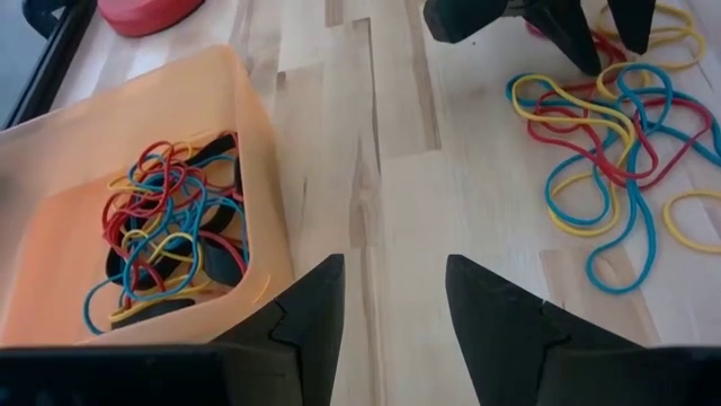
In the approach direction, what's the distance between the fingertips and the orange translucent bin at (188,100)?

19.1 centimetres

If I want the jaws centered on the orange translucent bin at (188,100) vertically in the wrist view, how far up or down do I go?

3.6 centimetres up

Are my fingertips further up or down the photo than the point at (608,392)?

up

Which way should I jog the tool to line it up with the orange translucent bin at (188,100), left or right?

left

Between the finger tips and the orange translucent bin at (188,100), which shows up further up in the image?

the orange translucent bin at (188,100)

